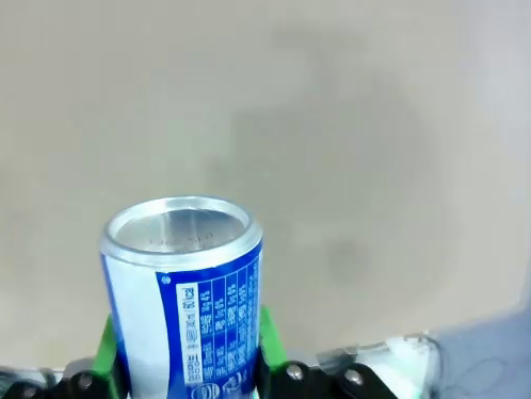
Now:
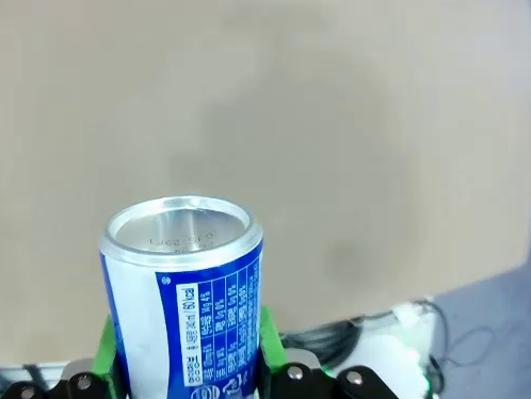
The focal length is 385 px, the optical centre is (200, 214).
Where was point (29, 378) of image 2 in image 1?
[41, 379]
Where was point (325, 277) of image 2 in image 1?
[311, 311]
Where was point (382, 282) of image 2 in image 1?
[367, 317]
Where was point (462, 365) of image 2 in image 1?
[471, 394]
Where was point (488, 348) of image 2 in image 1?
[502, 377]
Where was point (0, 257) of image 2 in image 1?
[21, 273]
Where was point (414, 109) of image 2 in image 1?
[402, 158]
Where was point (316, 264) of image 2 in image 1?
[302, 298]
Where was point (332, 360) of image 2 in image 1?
hidden
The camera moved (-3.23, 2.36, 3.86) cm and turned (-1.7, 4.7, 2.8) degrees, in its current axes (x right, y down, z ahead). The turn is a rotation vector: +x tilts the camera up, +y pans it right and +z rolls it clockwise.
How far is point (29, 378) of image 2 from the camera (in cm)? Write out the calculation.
In image 1: (41, 379)
Lens distortion: too large to triangulate
Depth ≈ 60.0 cm
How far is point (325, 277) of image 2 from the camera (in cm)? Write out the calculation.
In image 1: (311, 311)
Lens distortion: too large to triangulate
Depth ≈ 36.4 cm
